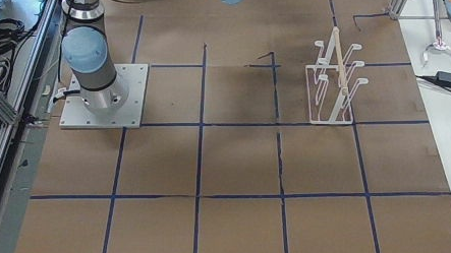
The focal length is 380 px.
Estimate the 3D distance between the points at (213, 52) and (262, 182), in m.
0.523
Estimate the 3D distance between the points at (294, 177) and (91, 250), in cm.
59.0
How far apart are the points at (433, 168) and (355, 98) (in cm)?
31.4
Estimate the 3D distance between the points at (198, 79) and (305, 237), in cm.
62.2
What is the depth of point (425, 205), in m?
1.039
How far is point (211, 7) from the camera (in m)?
1.438
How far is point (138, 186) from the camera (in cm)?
108.1
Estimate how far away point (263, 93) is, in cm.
123.7
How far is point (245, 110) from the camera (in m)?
1.208
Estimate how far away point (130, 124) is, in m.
1.177
